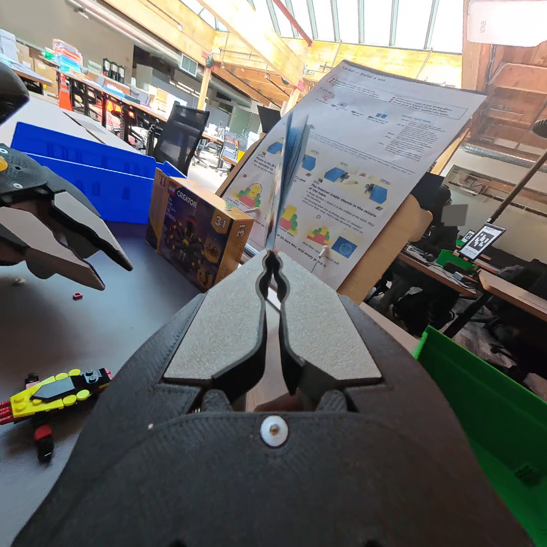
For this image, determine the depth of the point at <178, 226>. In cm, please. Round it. 38cm
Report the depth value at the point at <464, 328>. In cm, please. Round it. 285cm
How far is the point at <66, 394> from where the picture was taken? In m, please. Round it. 0.18m
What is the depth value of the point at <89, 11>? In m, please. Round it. 4.72m
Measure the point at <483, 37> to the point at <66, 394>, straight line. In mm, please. 3757mm
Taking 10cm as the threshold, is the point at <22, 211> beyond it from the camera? yes
